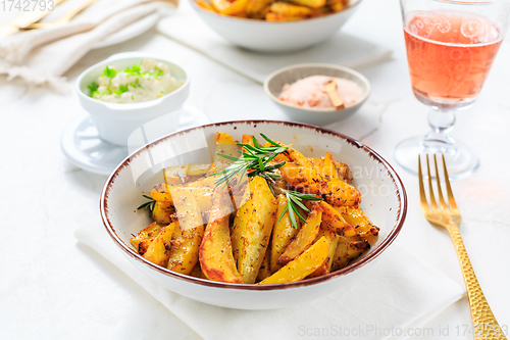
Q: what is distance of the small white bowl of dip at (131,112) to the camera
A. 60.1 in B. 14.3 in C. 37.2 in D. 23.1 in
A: D
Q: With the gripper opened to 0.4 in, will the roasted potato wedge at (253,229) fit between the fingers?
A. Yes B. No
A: B
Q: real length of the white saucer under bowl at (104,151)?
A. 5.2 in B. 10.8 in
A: A
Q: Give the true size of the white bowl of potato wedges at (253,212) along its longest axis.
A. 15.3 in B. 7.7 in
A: B
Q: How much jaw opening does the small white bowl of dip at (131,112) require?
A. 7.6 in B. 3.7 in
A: B
